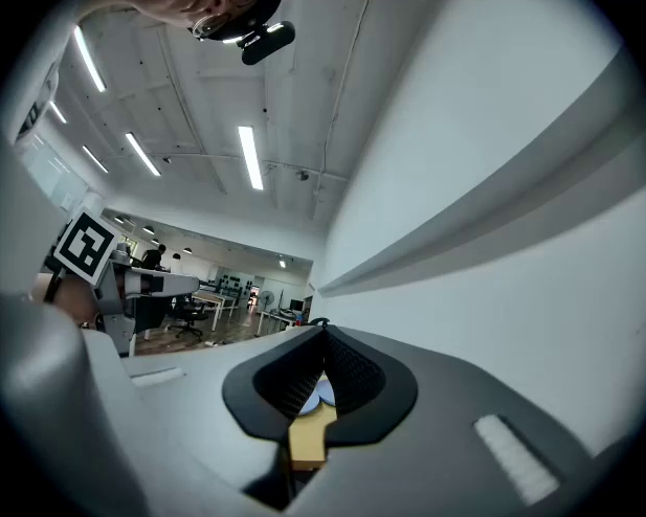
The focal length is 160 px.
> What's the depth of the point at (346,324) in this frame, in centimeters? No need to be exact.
154 cm or so.
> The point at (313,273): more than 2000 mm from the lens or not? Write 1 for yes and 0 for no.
1
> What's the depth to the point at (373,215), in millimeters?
Maybe 1035 mm.
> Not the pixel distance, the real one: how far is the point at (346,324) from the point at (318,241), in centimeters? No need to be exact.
The distance is about 244 cm.
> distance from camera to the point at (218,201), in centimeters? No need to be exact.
Roughly 332 cm.
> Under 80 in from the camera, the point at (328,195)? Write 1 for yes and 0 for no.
0
